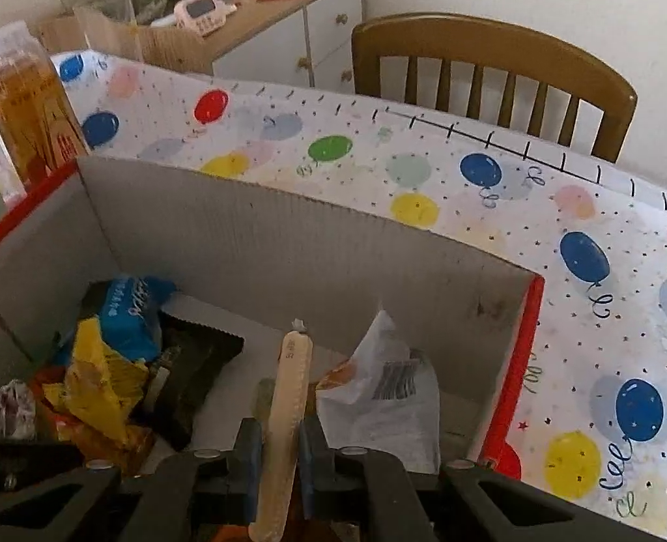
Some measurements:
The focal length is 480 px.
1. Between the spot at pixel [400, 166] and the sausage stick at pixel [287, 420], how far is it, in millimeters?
Estimated: 321 millimeters.
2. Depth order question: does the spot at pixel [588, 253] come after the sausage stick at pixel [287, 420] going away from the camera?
yep
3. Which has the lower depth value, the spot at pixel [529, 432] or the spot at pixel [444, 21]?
I'd say the spot at pixel [529, 432].
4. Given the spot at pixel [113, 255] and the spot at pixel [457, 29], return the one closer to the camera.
It looks like the spot at pixel [113, 255] is nearer.
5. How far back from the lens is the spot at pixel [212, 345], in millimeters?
Close to 267 millimeters.
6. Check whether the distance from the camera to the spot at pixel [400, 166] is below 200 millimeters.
nope
